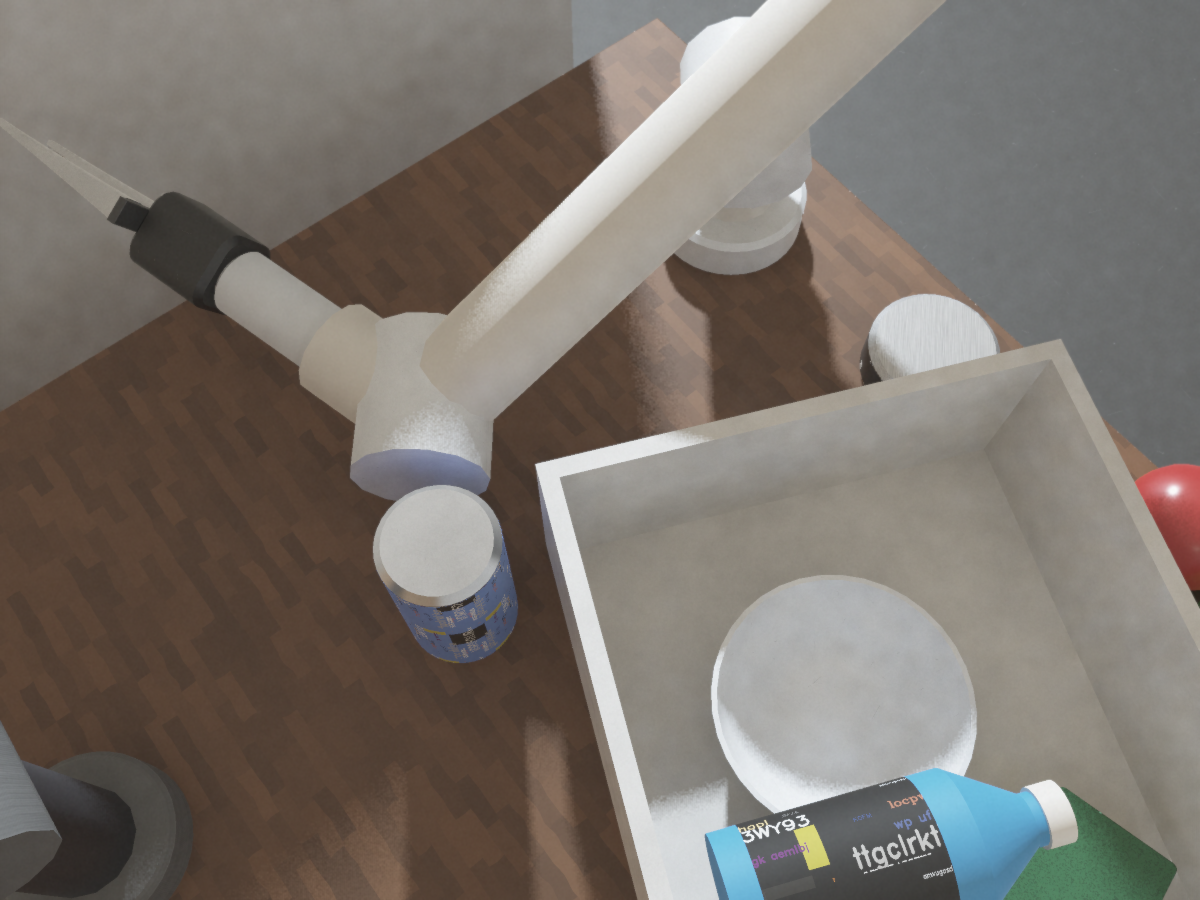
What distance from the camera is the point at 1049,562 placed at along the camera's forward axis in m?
0.655

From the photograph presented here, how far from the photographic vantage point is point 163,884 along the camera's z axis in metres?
0.574

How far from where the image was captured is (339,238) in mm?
780

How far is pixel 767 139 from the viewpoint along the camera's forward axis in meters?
0.548

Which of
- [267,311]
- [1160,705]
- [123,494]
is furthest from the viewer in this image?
[123,494]

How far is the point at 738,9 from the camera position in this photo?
194.1 cm

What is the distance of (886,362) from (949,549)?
0.124 m

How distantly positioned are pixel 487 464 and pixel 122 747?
0.268 metres

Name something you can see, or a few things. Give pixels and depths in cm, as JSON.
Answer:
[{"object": "bowl", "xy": [839, 692], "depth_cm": 63.4}]

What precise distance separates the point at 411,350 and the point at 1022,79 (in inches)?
63.75

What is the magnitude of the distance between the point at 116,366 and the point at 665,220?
405 mm

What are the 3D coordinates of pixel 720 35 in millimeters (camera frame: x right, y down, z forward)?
(75, -257, 674)

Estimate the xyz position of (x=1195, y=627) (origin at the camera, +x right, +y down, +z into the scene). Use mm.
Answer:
(293, 87, 535)

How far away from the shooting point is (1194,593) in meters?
0.667

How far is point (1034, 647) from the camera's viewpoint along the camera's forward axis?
2.131 feet

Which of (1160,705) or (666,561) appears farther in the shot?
(666,561)

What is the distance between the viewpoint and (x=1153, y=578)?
55.3 cm

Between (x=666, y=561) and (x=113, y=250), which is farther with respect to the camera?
(x=113, y=250)
